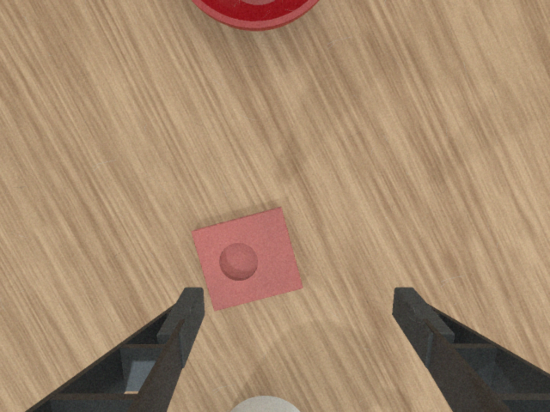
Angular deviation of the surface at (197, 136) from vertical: 90 degrees
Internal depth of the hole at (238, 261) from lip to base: 6mm
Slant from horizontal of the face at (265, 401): 80 degrees
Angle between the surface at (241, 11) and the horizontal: 35 degrees
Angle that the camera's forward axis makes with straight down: 4 degrees
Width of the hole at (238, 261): 25mm
